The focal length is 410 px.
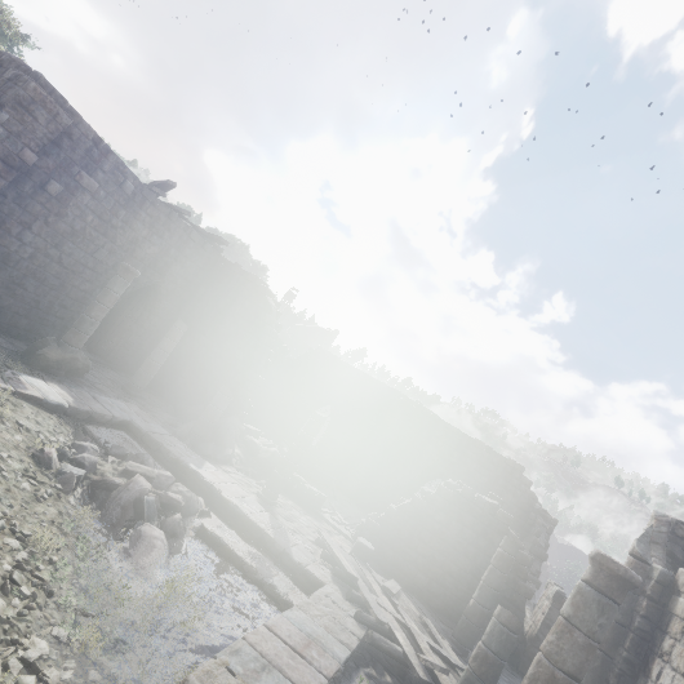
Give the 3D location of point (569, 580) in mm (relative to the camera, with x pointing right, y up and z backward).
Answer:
(29572, -30882, -52551)

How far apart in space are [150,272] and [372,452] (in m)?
15.5

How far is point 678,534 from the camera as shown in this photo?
358 inches

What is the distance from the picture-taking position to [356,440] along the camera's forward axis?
25.9 m

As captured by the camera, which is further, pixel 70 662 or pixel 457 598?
pixel 457 598

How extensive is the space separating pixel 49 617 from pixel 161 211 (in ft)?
49.3

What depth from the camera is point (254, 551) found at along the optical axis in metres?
10.1

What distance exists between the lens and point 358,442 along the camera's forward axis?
25.9m

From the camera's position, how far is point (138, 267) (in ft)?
56.4

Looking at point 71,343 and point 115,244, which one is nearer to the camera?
point 71,343

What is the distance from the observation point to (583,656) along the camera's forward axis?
16.1ft

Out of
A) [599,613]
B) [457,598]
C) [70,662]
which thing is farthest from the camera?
[457,598]

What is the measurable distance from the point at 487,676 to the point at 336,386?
2008 cm

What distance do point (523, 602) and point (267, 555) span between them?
901cm

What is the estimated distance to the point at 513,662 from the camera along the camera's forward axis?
507 inches

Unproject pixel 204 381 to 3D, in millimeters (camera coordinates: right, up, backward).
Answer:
(-6094, -1756, -18744)

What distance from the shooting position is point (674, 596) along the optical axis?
25.4ft

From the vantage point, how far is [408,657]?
7960 millimetres

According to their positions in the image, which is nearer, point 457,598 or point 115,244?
point 457,598

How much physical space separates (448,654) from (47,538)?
8.75m

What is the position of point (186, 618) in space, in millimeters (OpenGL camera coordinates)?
(-2382, -4263, -6534)

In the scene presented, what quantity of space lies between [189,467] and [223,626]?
5101 mm

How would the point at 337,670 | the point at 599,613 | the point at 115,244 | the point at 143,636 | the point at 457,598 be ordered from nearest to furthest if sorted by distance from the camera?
the point at 599,613 < the point at 143,636 < the point at 337,670 < the point at 457,598 < the point at 115,244
